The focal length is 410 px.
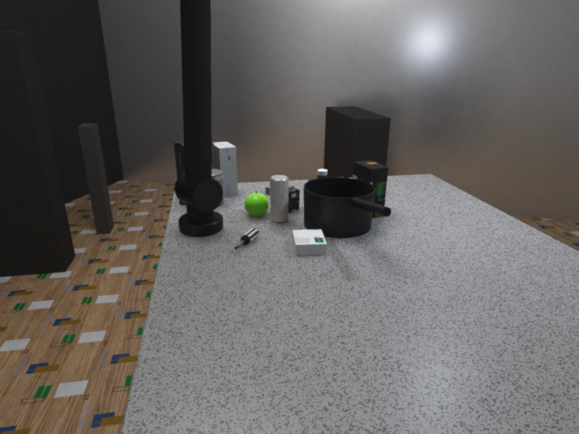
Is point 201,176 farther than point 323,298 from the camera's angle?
Yes

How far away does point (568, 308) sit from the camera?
0.810 metres

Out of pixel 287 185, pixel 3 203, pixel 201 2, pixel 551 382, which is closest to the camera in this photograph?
pixel 551 382

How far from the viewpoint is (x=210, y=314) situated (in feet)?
2.570

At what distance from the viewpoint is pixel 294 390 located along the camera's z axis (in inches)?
23.88

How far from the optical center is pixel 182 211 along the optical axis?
129.8cm

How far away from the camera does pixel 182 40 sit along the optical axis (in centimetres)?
98.9

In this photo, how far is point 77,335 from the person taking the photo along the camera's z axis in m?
2.024

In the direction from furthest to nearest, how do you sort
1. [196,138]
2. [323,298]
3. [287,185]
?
[287,185] > [196,138] > [323,298]

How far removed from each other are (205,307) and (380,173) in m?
0.662

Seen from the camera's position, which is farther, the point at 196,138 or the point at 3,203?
the point at 3,203

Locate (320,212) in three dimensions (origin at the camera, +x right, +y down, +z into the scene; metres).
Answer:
(0.082, -0.013, 1.107)

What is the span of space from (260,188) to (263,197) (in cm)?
29.5

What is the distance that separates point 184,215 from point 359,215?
0.487 m

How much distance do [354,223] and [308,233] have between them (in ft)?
0.442

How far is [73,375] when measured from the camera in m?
1.777

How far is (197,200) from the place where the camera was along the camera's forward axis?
42.42 inches

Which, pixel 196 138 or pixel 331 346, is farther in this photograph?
pixel 196 138

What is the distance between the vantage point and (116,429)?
4.991 feet

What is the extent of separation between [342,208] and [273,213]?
0.724 ft

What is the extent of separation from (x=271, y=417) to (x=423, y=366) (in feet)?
0.847

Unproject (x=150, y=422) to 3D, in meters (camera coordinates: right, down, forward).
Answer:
(-0.185, 0.274, 0.552)

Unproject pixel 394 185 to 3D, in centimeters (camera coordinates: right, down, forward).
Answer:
(40.2, -12.0, 157.9)
